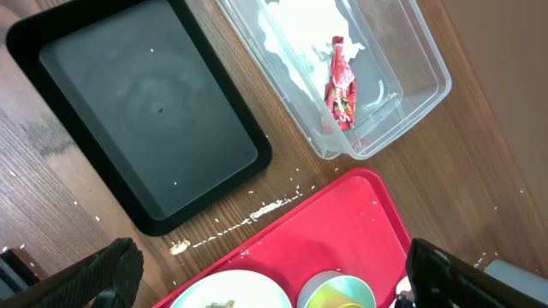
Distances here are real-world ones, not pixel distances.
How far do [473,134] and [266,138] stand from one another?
0.41 meters

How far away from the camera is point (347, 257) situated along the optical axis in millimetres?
440

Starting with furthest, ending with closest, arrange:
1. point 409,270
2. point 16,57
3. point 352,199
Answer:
point 352,199, point 16,57, point 409,270

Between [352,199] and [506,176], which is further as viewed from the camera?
[506,176]

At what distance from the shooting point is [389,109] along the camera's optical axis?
0.45m

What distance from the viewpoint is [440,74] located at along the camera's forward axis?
1.209 feet

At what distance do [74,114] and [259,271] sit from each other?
31.5 centimetres

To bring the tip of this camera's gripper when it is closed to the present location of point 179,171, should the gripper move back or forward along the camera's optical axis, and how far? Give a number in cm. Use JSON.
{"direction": "forward", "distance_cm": 27.0}

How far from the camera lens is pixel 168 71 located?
1.182 ft

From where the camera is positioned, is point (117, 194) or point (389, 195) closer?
point (117, 194)

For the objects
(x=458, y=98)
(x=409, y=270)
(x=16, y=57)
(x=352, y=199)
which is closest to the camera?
(x=409, y=270)

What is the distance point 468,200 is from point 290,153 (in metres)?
0.37

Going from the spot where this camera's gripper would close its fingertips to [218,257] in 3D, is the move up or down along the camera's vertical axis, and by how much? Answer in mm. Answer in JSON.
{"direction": "down", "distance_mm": 108}

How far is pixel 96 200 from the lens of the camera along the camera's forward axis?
338mm

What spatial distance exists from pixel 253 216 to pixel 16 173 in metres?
0.29

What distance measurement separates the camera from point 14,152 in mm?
314

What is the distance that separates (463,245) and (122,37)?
656 mm

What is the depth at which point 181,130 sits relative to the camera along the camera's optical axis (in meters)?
0.37

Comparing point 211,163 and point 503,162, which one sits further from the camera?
point 503,162

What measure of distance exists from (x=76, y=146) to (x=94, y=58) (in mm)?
109

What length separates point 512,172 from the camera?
0.55 m

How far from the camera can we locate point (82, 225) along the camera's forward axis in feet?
1.10

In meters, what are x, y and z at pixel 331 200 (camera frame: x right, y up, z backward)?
(0.090, -0.071, -0.431)

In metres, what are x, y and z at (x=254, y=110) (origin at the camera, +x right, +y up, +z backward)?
(-0.027, 0.062, -0.395)

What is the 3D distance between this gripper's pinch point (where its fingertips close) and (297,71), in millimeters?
296

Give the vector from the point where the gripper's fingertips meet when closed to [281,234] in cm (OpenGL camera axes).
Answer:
(1.2, -8.4, -31.2)

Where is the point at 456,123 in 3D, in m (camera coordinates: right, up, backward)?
(0.337, 0.057, -0.508)
